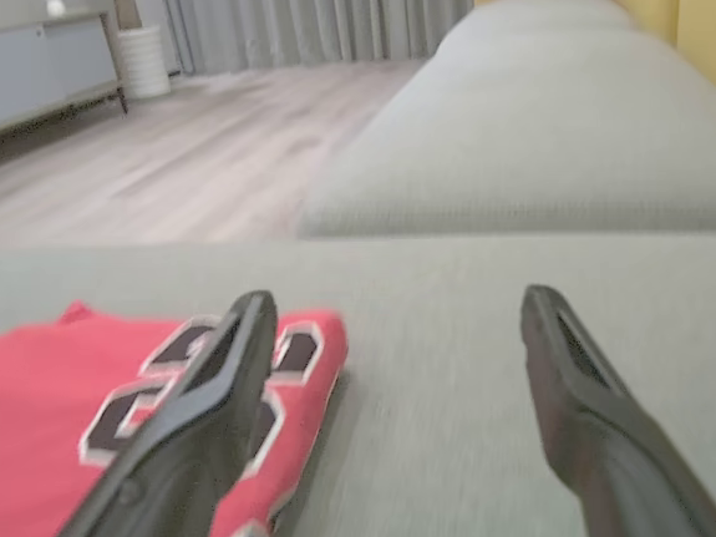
I'd like the distance from the camera to the spot at pixel (250, 345). Measure in m. Approximately 0.09 m.
Tell me which of the spot at pixel (446, 464) and the spot at pixel (164, 155) sits nearer to the lens. The spot at pixel (446, 464) sits closer.
What's the straight distance from the spot at pixel (316, 168) over to the spot at pixel (250, 345) (m)? About 1.82 m apart.
Tell me: the spot at pixel (450, 15) or the spot at pixel (638, 9), which is nearer the camera? The spot at pixel (638, 9) is nearer the lens.
which is deeper the spot at pixel (636, 482) or the spot at pixel (316, 168) The spot at pixel (316, 168) is the more distant one.
Let me check the distance from the spot at pixel (164, 155) to the spot at pixel (638, 9). Measure in m. 1.64 m
If you measured straight from the spot at pixel (450, 15) to the spot at pixel (636, 482) with a ruler, what would you get (m)? 3.74 m
